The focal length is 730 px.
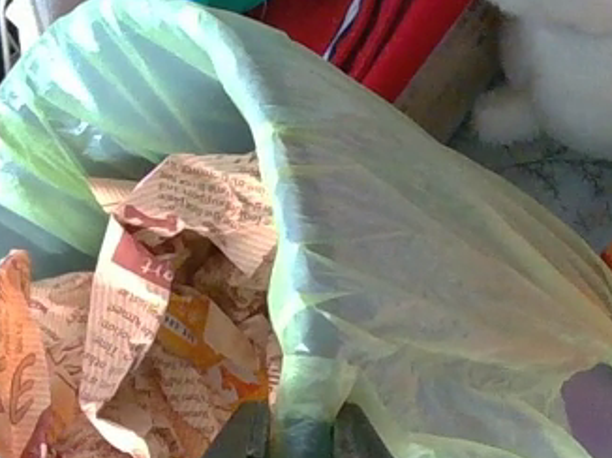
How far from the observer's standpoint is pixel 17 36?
1.605ft

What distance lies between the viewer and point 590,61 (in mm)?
310

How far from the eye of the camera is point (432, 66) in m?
0.374

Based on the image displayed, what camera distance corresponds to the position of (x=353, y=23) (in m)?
0.382

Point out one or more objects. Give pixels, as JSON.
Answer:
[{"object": "trash bag", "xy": [442, 293]}]

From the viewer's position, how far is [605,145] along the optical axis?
358mm

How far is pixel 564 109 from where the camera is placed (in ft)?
1.160
